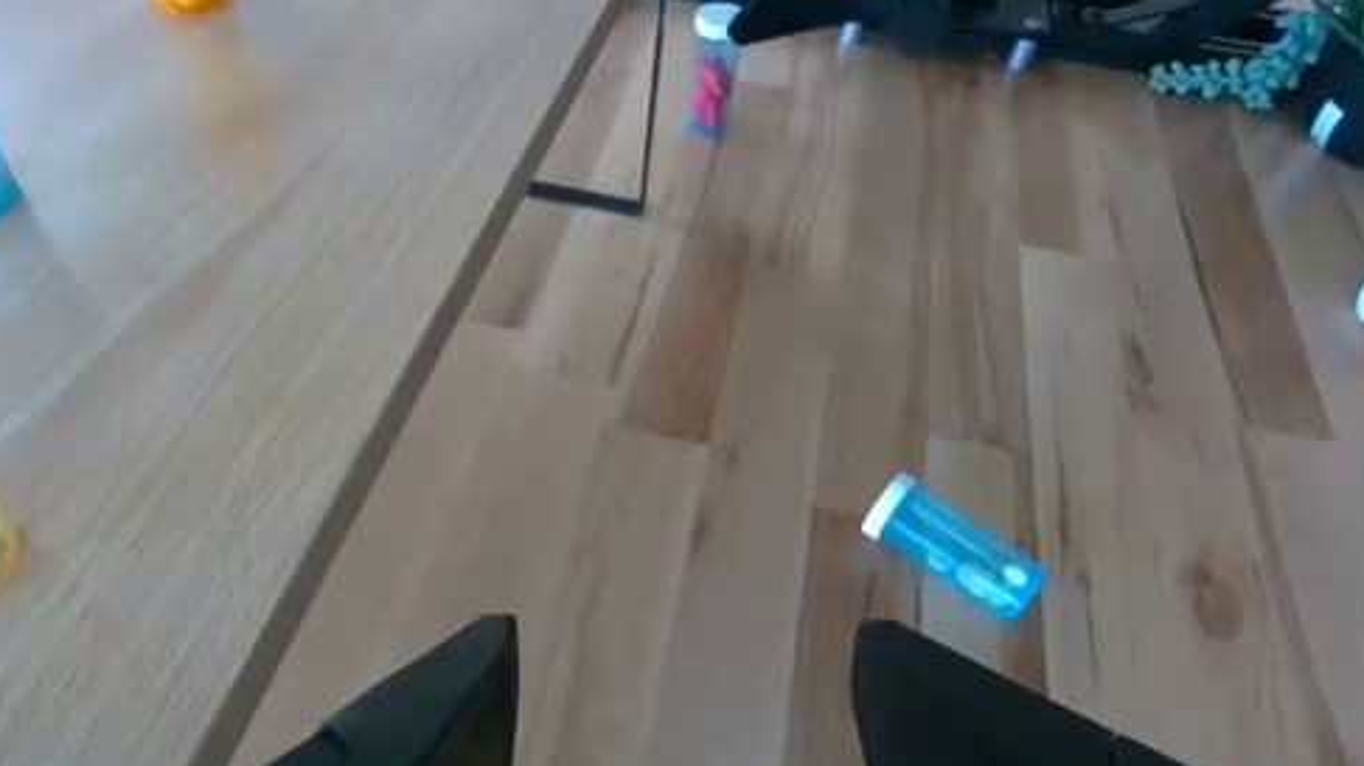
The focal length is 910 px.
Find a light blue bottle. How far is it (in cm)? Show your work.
Location: (916, 526)
Edge pixels: (880, 500), (1032, 601)
Size in the image = sqrt((1032 - 880)^2 + (601 - 500)^2) = 182 px
Physical size: about 6.4 cm
Depth = focal length * physical size / size in the image = 910 * 6.4 / 182 = 32.0 cm
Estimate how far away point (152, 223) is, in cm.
21.3
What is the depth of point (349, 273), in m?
0.206
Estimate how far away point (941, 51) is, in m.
0.579
